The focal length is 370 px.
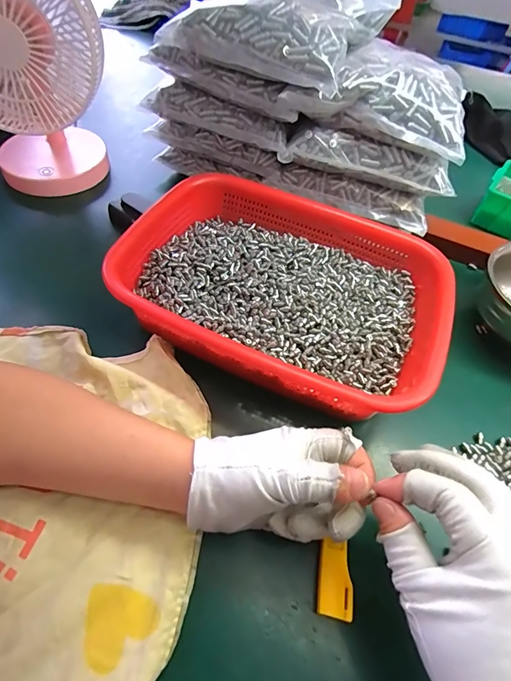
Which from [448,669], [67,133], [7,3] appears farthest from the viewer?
[67,133]

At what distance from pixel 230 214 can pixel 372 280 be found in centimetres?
17.4

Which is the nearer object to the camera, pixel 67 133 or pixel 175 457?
pixel 175 457

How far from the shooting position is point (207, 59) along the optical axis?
364mm

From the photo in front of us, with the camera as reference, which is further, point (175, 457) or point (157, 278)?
point (157, 278)

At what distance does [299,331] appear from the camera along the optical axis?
32.5 centimetres

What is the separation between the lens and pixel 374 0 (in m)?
0.396

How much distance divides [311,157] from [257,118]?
7.5cm

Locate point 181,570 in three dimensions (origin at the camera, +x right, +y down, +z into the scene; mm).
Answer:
(-49, 149, 245)

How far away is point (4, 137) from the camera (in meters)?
0.462

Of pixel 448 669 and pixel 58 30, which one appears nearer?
pixel 448 669

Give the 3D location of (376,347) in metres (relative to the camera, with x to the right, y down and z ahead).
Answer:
(0.104, 0.005, 0.331)

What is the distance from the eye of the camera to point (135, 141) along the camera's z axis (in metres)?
0.541

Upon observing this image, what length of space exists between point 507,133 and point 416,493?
65.8 cm

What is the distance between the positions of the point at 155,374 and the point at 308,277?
17.3cm

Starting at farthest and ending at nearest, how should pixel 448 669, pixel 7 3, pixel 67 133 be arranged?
1. pixel 67 133
2. pixel 7 3
3. pixel 448 669

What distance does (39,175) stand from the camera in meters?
0.437

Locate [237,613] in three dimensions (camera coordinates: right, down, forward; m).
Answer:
(-0.013, 0.178, 0.249)

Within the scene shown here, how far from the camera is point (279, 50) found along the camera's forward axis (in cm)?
33.3

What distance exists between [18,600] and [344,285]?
13.87 inches

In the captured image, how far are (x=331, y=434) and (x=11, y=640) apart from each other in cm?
22.8

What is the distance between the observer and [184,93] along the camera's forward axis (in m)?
0.408

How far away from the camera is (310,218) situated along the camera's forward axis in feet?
1.318
